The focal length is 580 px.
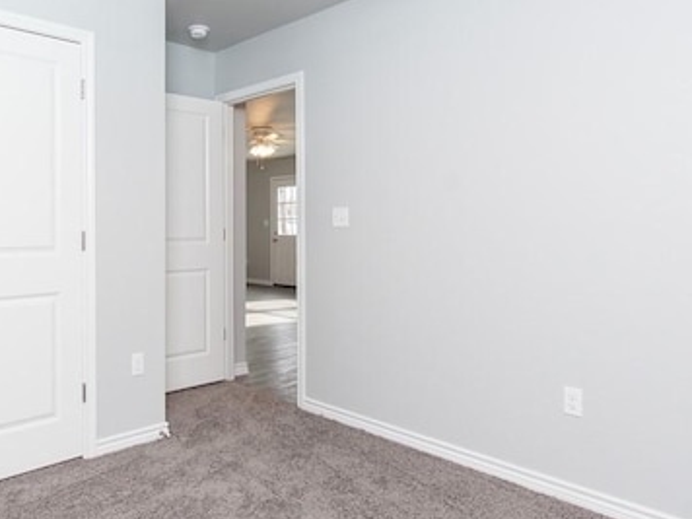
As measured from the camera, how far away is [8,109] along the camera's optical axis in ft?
7.77

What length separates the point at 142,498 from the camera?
7.75 ft

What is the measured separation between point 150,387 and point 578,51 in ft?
8.37

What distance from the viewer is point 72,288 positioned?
8.69ft

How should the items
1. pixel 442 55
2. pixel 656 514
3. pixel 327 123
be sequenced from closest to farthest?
1. pixel 656 514
2. pixel 442 55
3. pixel 327 123

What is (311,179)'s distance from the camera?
3536mm

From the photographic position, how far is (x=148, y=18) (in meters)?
2.89

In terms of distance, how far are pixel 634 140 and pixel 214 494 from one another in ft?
7.16

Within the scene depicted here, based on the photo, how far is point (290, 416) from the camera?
3.48 metres

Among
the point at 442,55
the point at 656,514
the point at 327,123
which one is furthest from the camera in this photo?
the point at 327,123

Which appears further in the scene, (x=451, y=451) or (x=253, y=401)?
(x=253, y=401)

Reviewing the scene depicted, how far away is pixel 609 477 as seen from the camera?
99.4 inches

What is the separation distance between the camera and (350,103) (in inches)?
130

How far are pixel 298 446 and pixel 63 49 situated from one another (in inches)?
89.9

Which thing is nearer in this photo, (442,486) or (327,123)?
(442,486)

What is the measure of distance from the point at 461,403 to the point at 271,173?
25.9ft

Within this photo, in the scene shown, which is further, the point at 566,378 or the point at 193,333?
the point at 193,333

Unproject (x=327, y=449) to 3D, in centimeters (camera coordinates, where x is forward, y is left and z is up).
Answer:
(301, 11, -96)

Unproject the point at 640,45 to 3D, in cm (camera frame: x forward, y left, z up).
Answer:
(236, -109, 82)

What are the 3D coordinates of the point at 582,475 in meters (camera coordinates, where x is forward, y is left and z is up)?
(2.59, -0.93, -0.87)

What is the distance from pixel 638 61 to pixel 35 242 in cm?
261

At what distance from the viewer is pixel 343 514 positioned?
92.9 inches

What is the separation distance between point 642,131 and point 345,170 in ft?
4.92
